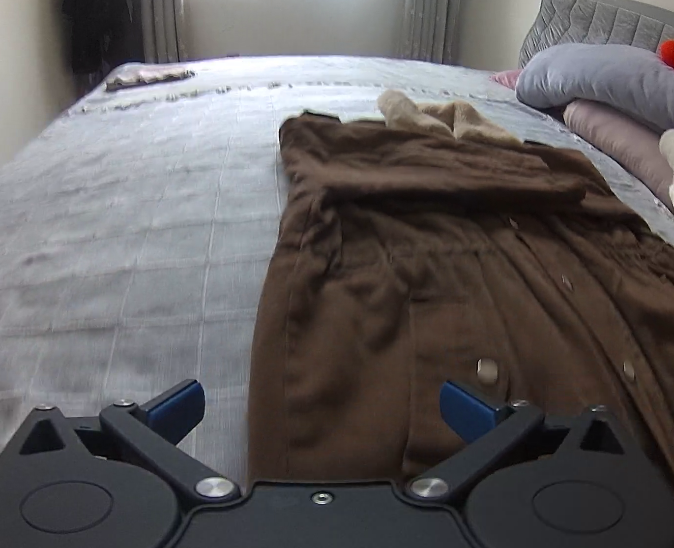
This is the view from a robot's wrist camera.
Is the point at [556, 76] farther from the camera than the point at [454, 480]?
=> yes
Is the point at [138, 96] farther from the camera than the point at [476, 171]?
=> yes
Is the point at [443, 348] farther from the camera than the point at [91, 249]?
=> no
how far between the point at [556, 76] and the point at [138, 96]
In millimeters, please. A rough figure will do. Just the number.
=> 1279
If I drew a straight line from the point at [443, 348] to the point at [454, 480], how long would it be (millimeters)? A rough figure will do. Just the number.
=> 175
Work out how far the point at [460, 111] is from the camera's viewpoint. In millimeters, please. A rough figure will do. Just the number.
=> 618
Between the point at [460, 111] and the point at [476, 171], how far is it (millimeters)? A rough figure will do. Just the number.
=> 240
